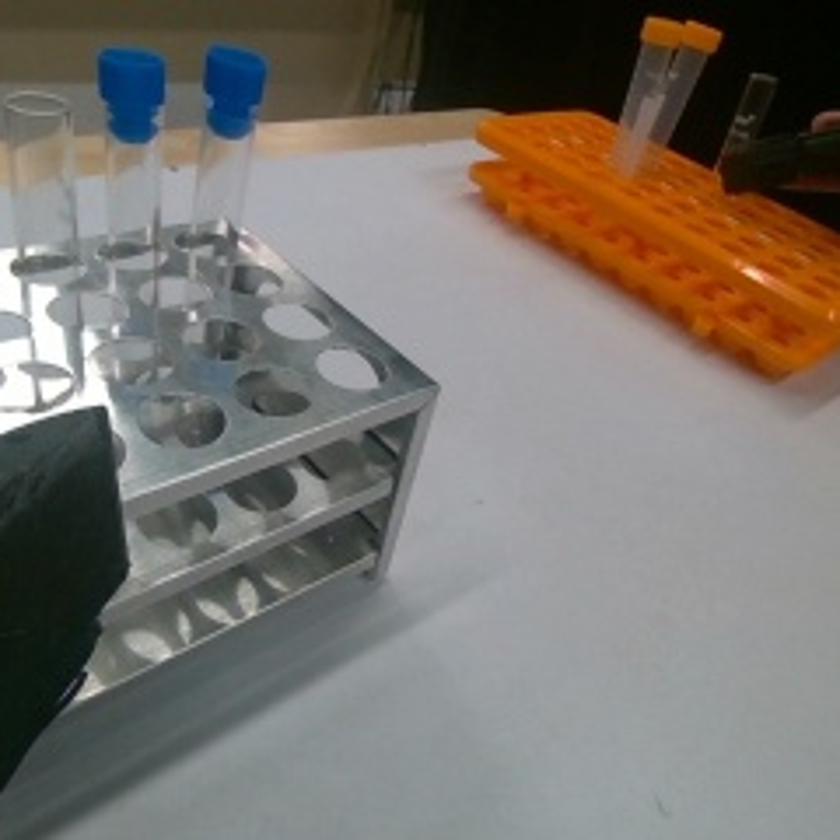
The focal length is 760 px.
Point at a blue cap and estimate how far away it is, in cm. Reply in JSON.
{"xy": [131, 68], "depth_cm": 18.0}
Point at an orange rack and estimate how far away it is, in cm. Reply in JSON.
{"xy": [775, 288], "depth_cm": 36.9}
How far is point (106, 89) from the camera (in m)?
0.183
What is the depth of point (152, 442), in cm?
15.7
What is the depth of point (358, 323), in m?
0.211
